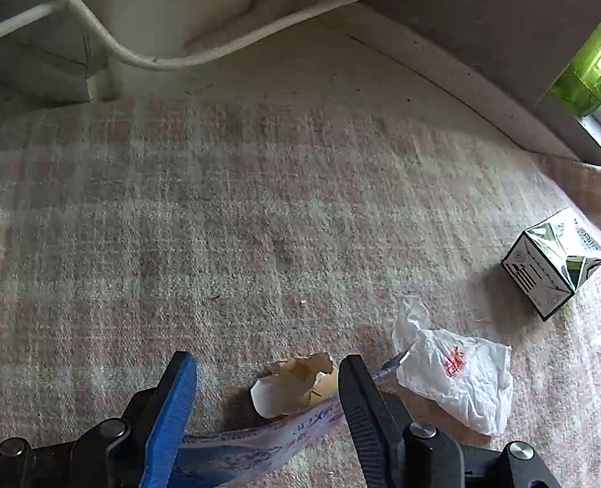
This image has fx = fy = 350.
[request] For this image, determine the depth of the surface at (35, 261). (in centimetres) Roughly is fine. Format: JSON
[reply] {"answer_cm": 16}
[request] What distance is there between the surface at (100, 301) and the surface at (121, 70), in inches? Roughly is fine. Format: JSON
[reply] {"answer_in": 6}
